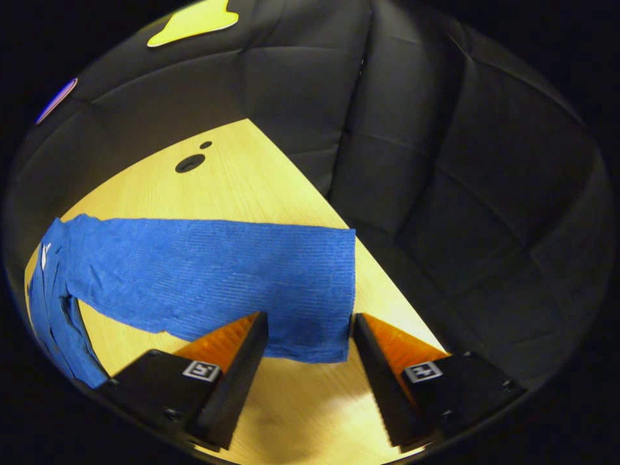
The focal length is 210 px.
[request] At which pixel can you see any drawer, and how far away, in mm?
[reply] This photo doesn't show any drawer.
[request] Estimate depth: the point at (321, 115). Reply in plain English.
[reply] Roughly 442mm from the viewpoint.
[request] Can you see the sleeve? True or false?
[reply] True
